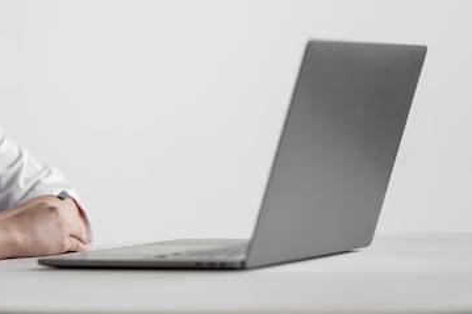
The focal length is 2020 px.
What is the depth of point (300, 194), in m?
1.800
